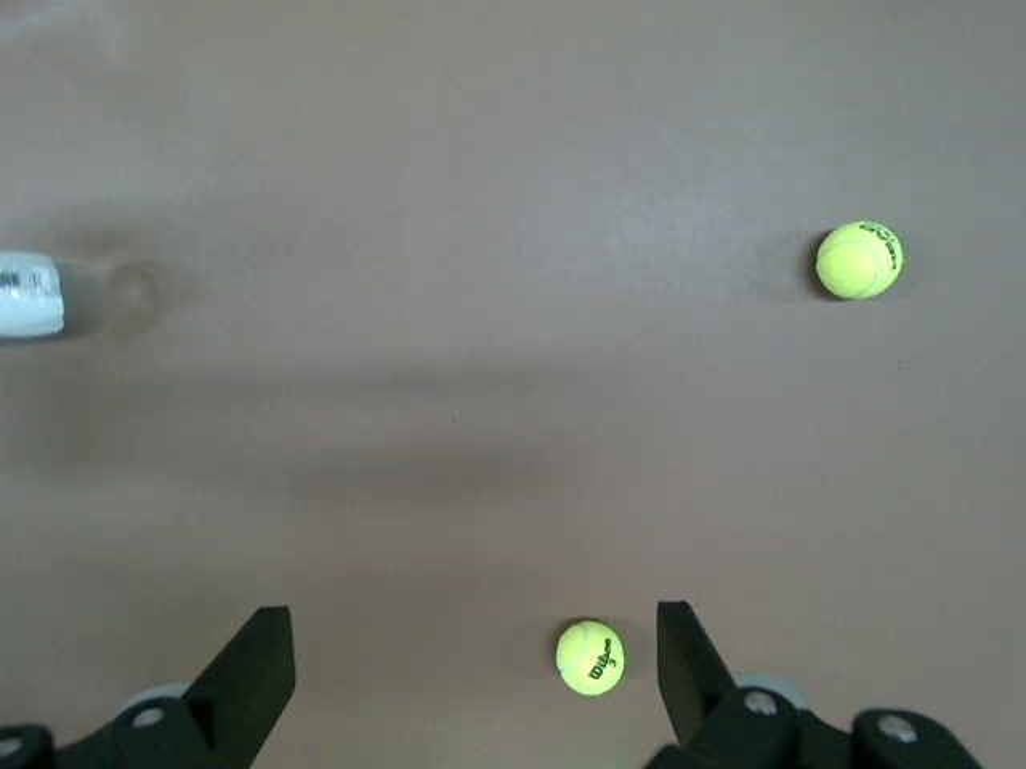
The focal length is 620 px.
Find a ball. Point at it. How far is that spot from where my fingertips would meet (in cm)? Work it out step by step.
Where the fingertips would meet: pixel (476, 612), depth ≈ 16.4 cm
Ball: pixel (860, 260), depth ≈ 51.5 cm
Ahead = object depth - fingertip depth = 51.5 - 16.4 = 35.1 cm
Right of the fingertips ≈ 29.8 cm
Down from the fingertips ≈ -16.6 cm
Distance = √(ahead² + right² + down²) = √(35.1² + 29.8² + (-16.6)²) = 48.9 cm
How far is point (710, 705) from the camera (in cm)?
11.3
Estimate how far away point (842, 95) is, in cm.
54.5
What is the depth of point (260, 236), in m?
0.608
